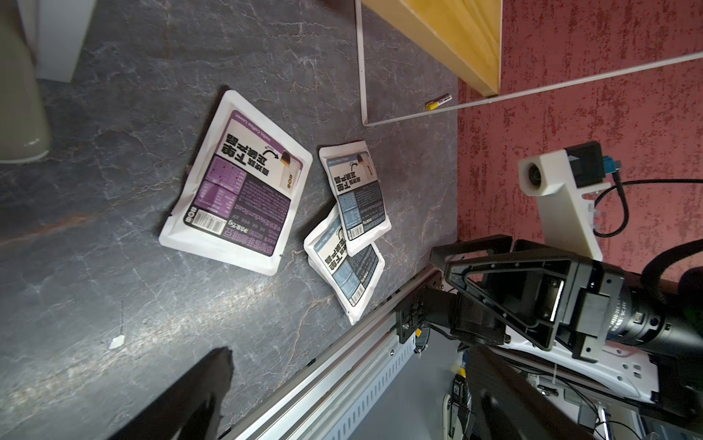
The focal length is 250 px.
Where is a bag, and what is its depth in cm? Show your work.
Position in the image: (230, 219)
Endpoints: (215, 259), (276, 125)
Span in pixels = sqrt((276 - 215)^2 + (259 - 125)^2) = 147 px
Physical span: about 12.1 cm
Depth = focal length * physical span / span in pixels = 250 * 12.1 / 147 = 20.6 cm
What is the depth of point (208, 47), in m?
0.191
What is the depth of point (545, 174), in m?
0.192
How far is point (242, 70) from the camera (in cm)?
21.2
